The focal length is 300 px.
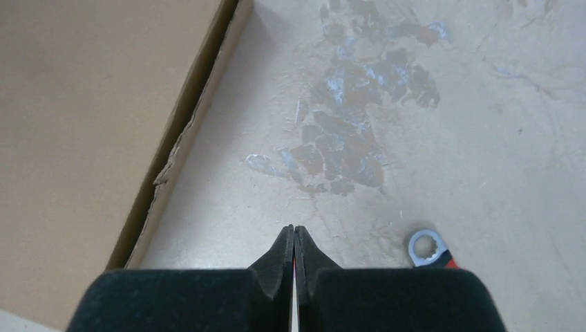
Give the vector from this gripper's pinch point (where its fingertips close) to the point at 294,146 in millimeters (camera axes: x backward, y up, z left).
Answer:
(-101, 45, 1)

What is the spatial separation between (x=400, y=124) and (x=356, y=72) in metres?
0.057

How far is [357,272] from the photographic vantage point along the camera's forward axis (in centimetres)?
3.4

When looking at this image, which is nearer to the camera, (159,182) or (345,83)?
(159,182)

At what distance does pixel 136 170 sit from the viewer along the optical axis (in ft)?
0.595

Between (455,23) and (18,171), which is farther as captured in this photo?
(455,23)

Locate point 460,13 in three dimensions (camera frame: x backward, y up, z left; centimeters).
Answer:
(-25.4, 13.4, -13.9)

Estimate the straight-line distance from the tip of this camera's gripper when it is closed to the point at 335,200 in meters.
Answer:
0.110

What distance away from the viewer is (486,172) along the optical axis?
0.261m

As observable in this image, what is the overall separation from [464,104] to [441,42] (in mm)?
57

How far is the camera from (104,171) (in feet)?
0.591

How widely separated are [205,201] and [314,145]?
101 millimetres

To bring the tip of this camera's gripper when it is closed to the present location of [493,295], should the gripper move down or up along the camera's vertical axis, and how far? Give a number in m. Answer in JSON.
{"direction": "down", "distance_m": 0.087}

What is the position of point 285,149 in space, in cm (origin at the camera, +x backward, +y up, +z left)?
(-24.9, 1.7, 1.1)

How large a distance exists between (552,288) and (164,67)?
36.6cm

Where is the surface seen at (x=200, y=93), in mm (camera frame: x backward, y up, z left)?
(-206, 52, 67)

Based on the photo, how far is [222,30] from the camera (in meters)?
0.197

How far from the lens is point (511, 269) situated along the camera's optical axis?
0.267m

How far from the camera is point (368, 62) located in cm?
25.0

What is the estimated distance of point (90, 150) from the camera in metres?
0.179

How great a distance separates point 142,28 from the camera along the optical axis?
178mm

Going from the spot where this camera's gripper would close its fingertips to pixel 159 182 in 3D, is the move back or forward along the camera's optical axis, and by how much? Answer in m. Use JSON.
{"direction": "forward", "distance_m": 0.050}

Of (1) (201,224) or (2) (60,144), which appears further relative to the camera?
(1) (201,224)

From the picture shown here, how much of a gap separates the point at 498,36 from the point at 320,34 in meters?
0.156

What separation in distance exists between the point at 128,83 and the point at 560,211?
36.1cm
